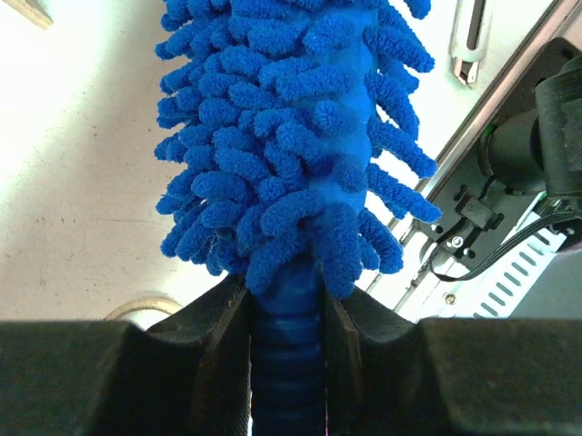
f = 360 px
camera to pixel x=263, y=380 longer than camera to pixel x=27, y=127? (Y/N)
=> N.
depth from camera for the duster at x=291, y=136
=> Roughly 0.098 m.
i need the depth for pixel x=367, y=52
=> Roughly 0.109 m.
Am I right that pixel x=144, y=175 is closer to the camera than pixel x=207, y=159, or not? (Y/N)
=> N.
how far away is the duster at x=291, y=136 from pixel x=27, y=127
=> Roughly 0.294 m.
